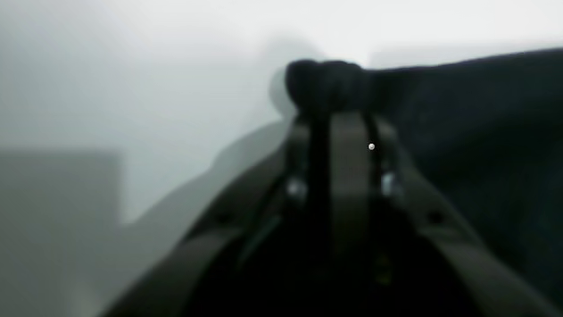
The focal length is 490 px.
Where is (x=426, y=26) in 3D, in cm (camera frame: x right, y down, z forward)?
(4.1, -3.8, 13.3)

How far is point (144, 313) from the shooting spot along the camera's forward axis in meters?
0.067

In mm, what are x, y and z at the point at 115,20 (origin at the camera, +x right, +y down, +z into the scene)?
(-44, -37, 135)

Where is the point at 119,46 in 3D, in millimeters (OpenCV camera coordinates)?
(-43, -30, 135)

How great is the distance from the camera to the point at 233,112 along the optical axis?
0.446 ft

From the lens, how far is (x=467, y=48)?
0.435 feet

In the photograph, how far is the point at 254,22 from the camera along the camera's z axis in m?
0.135

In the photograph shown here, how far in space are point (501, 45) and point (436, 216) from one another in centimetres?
7.4

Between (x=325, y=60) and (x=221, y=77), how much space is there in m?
0.029

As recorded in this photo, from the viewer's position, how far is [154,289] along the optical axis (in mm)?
71

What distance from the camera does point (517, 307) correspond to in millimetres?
62

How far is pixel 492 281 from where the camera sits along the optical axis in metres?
0.067

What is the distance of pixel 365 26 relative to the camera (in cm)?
13.5

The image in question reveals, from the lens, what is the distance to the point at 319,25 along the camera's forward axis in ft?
0.443
